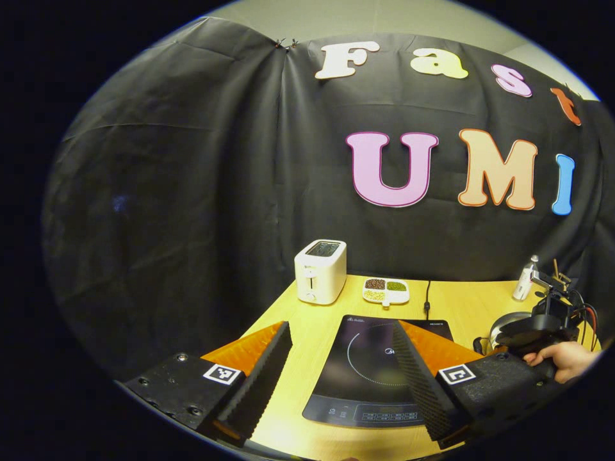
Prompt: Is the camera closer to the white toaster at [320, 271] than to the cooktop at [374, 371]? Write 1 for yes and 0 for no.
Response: 0

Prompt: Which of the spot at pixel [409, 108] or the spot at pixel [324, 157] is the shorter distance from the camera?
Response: The spot at pixel [409, 108]

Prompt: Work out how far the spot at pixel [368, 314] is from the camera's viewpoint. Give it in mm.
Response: Approximately 524 millimeters

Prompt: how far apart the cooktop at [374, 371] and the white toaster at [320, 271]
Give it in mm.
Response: Approximately 335 millimeters

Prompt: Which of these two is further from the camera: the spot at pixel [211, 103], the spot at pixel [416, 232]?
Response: The spot at pixel [416, 232]

